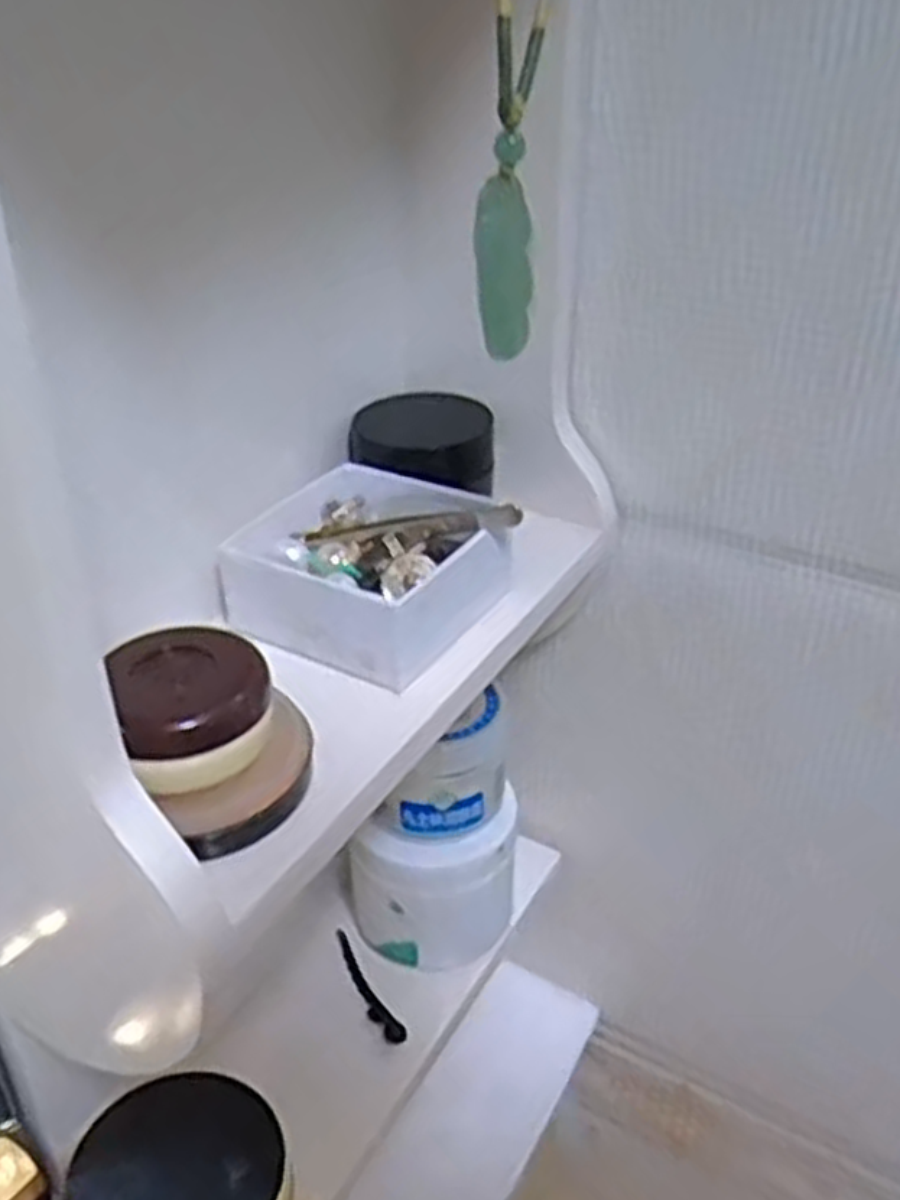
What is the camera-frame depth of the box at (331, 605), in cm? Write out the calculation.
Edge pixels: (240, 530), (481, 618)
True size parallel to the image plane ~ 8.3 cm
Size in the image = sqrt((481 - 240)**2 + (618 - 530)**2) = 257 px
Focal length ~ 1080 px
Distance from the camera = focal length * true size / size in the image = 1080 * 8.3 / 257 = 34.9 cm
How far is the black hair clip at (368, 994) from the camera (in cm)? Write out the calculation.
Edge pixels: (335, 933), (404, 1042)
True size parallel to the image plane ~ 5.3 cm
Size in the image = sqrt((404 - 335)**2 + (1042 - 933)**2) = 129 px
Distance from the camera = focal length * true size / size in the image = 1080 * 5.3 / 129 = 44.4 cm
